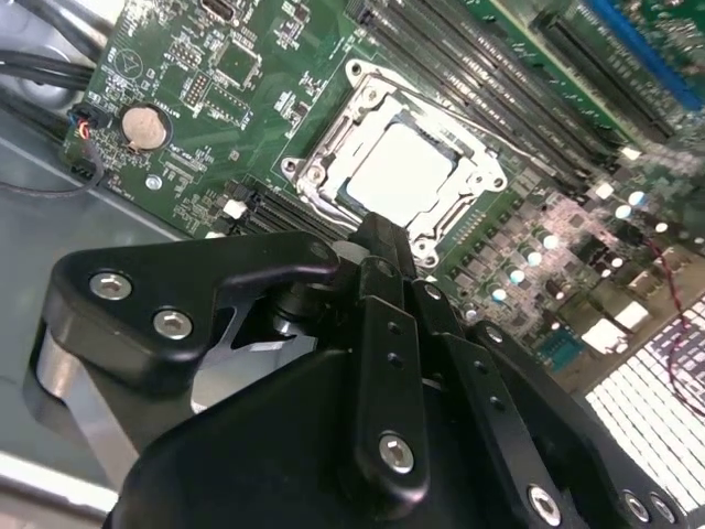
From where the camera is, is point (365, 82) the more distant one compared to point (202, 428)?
yes
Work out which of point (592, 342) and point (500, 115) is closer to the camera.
point (500, 115)
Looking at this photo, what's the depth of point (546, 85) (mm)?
208mm
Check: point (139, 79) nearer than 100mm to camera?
no
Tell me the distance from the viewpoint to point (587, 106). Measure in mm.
196mm
